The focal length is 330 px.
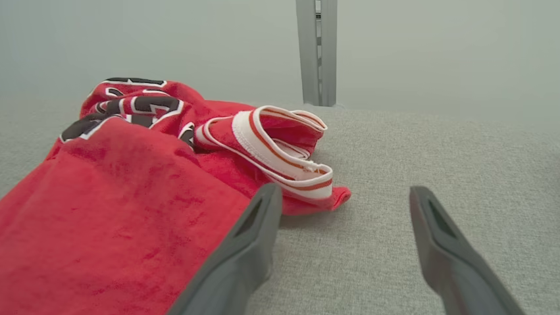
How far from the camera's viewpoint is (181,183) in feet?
0.600

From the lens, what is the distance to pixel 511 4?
1.705ft

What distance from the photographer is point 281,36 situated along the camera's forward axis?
677mm

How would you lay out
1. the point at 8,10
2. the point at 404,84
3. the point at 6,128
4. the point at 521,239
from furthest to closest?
the point at 8,10 → the point at 404,84 → the point at 6,128 → the point at 521,239

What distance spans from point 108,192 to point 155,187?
42mm

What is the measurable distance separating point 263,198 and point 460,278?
58 mm

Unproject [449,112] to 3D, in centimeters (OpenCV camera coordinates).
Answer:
(36.4, -9.7, 65.6)

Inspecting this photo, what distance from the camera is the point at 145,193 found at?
7.77 inches

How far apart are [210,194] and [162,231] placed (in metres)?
0.035

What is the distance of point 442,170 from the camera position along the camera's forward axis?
273 millimetres

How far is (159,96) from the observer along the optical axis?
249 millimetres

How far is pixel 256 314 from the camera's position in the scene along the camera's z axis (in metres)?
0.185

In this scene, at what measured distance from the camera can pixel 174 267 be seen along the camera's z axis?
0.590 ft

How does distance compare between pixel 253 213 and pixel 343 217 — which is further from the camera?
pixel 343 217

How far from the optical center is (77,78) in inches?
34.73

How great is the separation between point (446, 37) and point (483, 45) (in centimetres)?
7.3

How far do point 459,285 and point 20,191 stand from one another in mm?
263

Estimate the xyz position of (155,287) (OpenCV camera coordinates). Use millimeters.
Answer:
(-65, 69, 181)

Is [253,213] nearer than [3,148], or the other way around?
[253,213]

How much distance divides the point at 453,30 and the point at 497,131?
0.326 m

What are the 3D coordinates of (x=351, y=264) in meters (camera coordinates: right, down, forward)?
(0.046, 0.069, 0.202)

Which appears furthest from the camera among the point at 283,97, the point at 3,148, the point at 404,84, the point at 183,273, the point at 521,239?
the point at 283,97

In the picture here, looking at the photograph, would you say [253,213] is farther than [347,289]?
No
